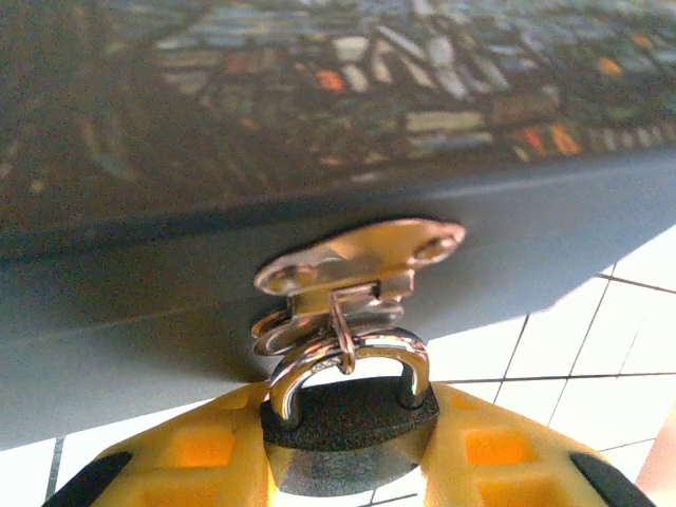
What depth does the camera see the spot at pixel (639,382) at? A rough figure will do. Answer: 19 inches
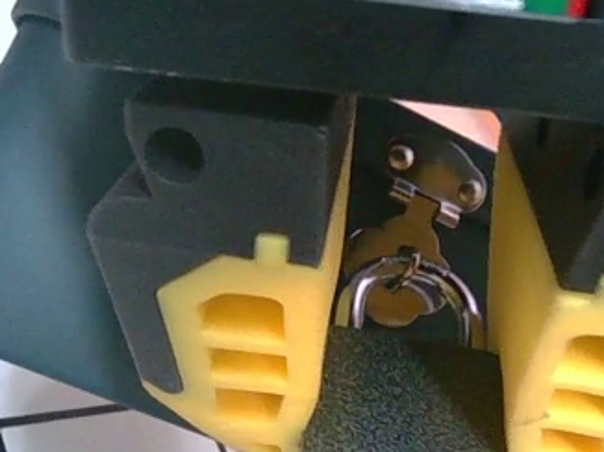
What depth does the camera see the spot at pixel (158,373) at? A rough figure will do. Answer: 4 inches
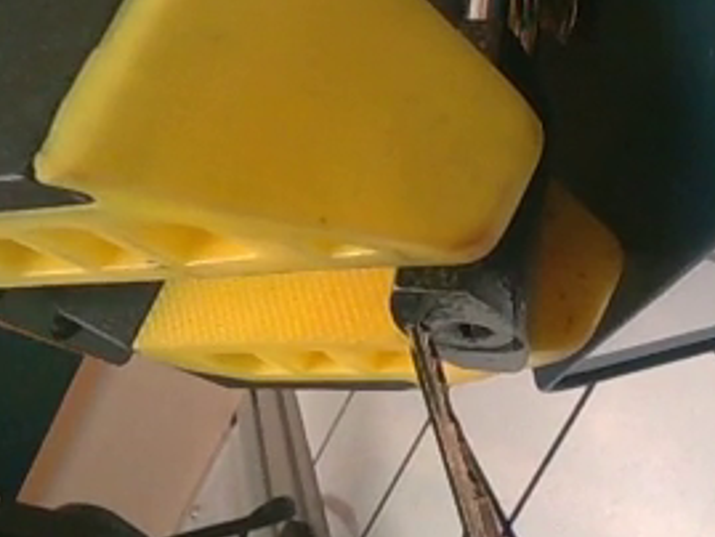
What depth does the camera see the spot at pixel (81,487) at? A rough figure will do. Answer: 30 inches
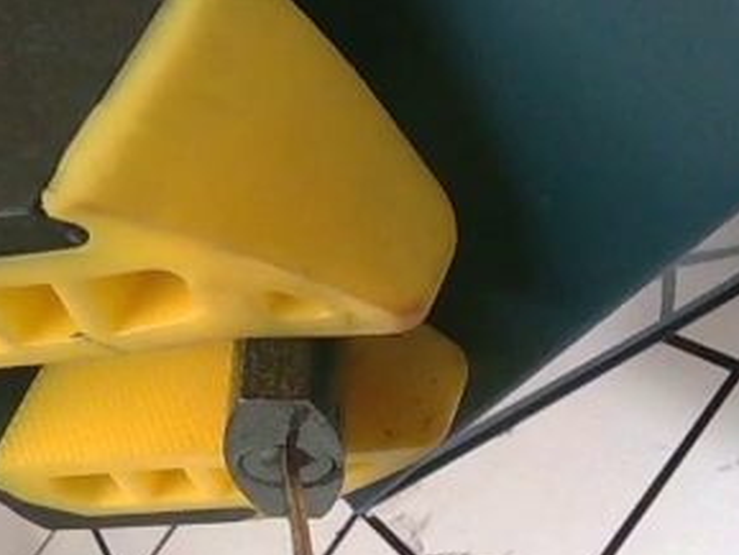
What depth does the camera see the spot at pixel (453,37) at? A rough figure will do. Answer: 4 inches
